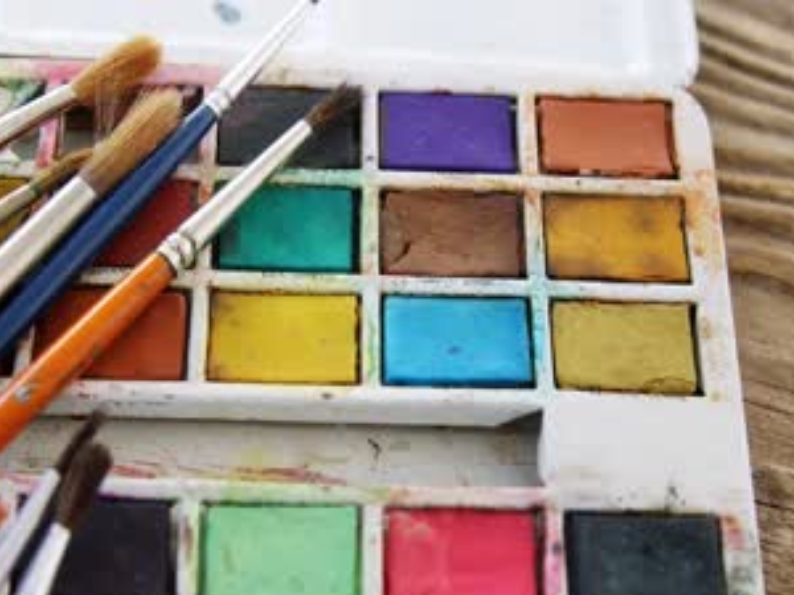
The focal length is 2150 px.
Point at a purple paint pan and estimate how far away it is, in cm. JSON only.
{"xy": [448, 133], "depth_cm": 29.1}
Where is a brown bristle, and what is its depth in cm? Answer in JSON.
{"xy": [133, 138], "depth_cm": 27.9}
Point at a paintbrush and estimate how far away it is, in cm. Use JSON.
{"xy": [107, 321], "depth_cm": 26.8}
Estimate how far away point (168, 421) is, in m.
0.28
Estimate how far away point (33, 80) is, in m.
0.29
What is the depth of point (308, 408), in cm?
27.3
